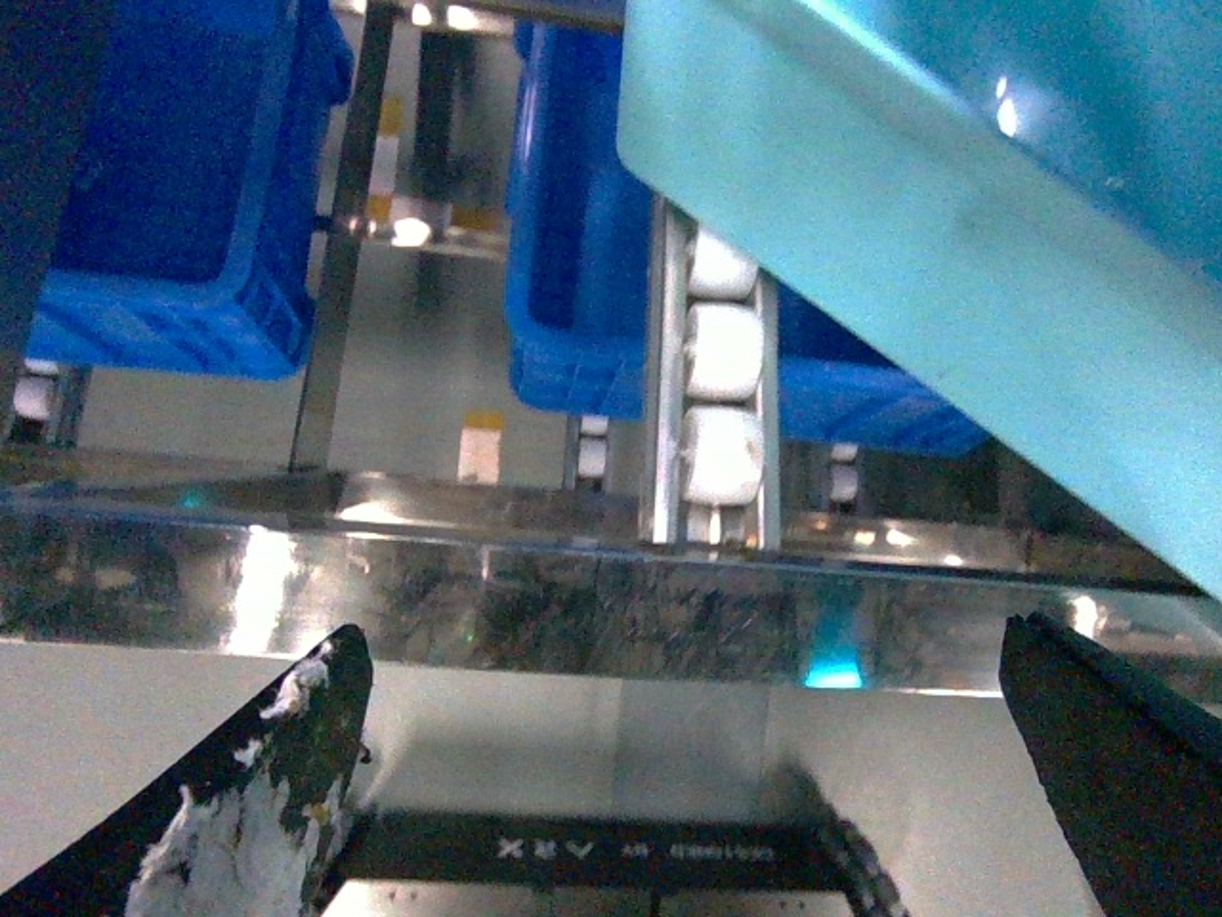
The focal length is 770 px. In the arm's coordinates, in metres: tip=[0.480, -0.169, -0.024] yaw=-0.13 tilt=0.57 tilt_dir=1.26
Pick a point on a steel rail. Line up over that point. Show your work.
Steel rail: pixel (573, 583)
Going straight down, the gripper lands at: (608, 563)
Offset right in the picture: about -0.010 m
Offset up in the picture: about -0.005 m
Picture right, in the arm's axes = (cos(yaw), sin(yaw)) = (cos(-0.13), sin(-0.13)) = (0.992, -0.130)
Picture up, in the arm's axes = (-sin(yaw), cos(yaw)) = (0.130, 0.992)
Move = offset right * picture right + offset up * picture up = -0.010 * (0.992, -0.130) + (-0.005) * (0.130, 0.992) = (-0.011, -0.004) m
New position = tip + move = (0.480, -0.169) + (-0.011, -0.004) = (0.469, -0.173) m
Length of the move = sqrt((-0.011)^2 + (-0.004)^2) = 0.012 m
Already lined up (within 0.02 m)? 0.012 < 0.02, so yes
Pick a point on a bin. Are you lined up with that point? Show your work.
Bin: pixel (955, 190)
Going straight down, the gripper lands at: (608, 563)
Offset right in the picture: about 0.074 m
Offset up in the picture: about 0.086 m
Picture right, in the arm's axes = (cos(yaw), sin(yaw)) = (cos(-0.13), sin(-0.13)) = (0.992, -0.130)
Picture up, in the arm's axes = (-sin(yaw), cos(yaw)) = (0.130, 0.992)
Move = offset right * picture right + offset up * picture up = 0.074 * (0.992, -0.130) + 0.086 * (0.130, 0.992) = (0.085, 0.076) m
New position = tip + move = (0.480, -0.169) + (0.085, 0.076) = (0.565, -0.093) m
Length of the move = sqrt(0.085^2 + 0.076^2) = 0.114 m
Lined up (within 0.02 m)? 0.114 >= 0.02, so no
